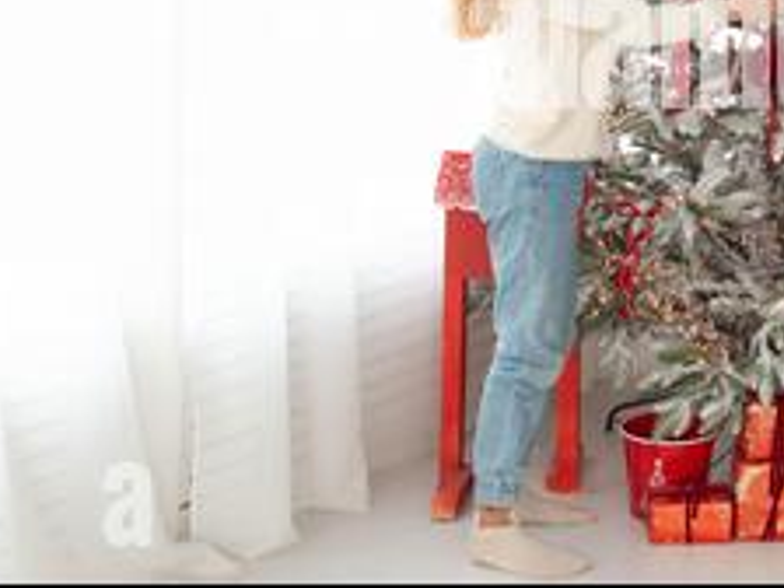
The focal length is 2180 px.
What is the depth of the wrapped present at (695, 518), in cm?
464.8
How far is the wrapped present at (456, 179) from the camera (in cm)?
477.5
